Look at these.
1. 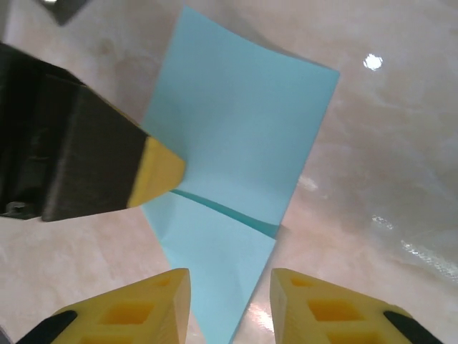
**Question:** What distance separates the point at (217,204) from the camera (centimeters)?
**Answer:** It's 17.9cm away.

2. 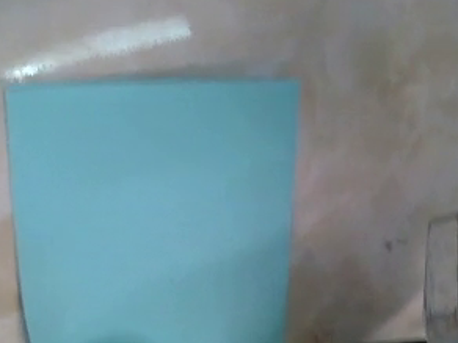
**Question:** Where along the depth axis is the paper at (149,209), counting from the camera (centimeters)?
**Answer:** Around 19.0cm.

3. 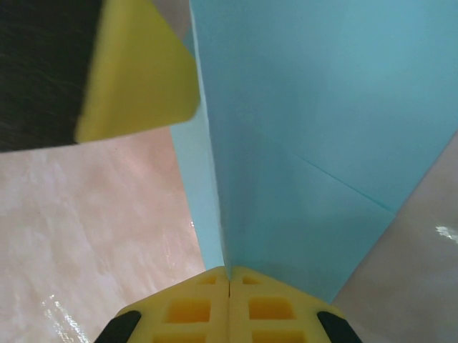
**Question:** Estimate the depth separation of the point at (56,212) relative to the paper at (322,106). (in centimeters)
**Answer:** That's about 6.0cm.

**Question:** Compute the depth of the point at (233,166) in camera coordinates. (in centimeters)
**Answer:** 10.4cm.

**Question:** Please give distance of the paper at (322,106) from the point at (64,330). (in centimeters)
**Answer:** Around 17.3cm.

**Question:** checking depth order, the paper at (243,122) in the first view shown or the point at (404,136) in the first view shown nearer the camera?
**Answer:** Should be the point at (404,136) in the first view shown.

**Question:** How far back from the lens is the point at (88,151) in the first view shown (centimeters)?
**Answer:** The camera is 10.5cm from the point at (88,151) in the first view shown.

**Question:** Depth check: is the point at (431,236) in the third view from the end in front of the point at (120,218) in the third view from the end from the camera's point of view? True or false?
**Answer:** True

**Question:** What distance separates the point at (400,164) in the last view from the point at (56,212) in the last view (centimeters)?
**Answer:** About 16.1cm apart.

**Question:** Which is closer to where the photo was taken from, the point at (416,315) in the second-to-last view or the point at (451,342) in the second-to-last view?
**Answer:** That's the point at (451,342) in the second-to-last view.

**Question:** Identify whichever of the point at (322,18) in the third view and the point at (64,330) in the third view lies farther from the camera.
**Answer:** The point at (64,330) in the third view, by depth.

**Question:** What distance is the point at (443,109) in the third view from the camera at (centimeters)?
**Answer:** I'd say 7.6cm.

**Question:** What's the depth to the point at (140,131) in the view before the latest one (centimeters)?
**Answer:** Approximately 18.4cm.

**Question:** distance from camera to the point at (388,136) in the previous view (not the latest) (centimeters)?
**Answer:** It's about 25.5cm away.

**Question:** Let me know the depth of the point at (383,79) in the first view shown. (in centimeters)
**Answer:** Depth: 14.7cm.

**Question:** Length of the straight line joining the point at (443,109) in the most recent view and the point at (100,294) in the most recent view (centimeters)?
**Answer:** 15.8cm

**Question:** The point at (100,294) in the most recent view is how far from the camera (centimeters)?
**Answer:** The camera is 13.9cm from the point at (100,294) in the most recent view.

